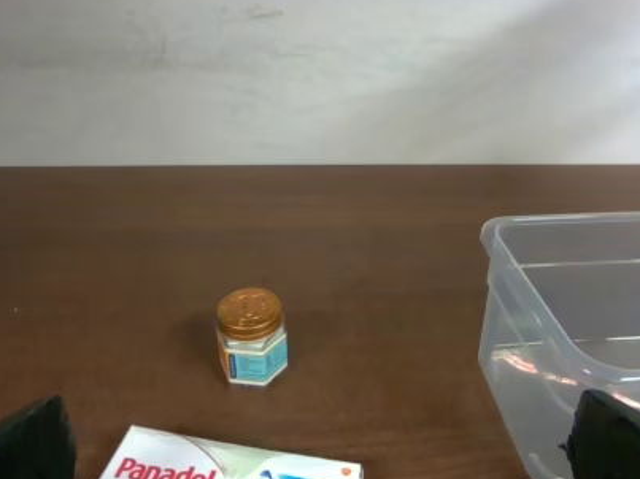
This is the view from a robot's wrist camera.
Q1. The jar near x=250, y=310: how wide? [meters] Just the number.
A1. 0.04

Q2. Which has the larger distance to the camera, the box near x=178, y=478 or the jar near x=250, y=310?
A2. jar

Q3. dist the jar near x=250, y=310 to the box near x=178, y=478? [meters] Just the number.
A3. 0.10

